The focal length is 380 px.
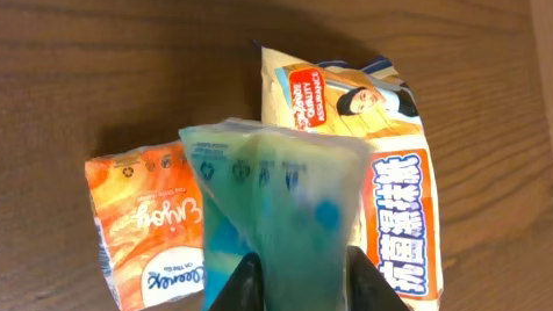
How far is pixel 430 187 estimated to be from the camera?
0.694 feet

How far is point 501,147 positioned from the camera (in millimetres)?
330

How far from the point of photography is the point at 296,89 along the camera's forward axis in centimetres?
18.4

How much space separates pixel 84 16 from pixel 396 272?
21.8 cm

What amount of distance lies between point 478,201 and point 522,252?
7.9 cm

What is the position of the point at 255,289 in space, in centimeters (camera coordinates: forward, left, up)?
(7.8, 0.4, -2.7)

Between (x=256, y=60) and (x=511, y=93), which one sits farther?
(x=511, y=93)

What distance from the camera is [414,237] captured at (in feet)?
0.689

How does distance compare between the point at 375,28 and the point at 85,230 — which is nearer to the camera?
the point at 85,230

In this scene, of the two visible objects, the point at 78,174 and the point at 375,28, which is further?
the point at 375,28

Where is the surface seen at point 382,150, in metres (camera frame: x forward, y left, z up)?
(0.211, -0.060, 0.003)

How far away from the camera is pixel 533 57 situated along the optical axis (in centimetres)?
35.4

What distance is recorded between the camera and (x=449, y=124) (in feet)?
0.992

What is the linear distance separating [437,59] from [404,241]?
0.164 m

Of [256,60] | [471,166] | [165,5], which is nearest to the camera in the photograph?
[165,5]

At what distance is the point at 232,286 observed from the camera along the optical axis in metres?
0.076

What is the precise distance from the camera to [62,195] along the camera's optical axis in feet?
0.625

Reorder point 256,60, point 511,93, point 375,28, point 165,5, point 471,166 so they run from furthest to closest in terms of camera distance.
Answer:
point 511,93, point 471,166, point 375,28, point 256,60, point 165,5

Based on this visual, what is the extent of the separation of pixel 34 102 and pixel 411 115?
0.645 feet

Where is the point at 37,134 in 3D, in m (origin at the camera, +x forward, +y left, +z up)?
(0.186, 0.115, 0.010)

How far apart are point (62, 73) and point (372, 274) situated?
18.2cm

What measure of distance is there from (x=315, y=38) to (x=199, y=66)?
0.271ft

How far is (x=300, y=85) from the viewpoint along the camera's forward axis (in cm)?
18.4
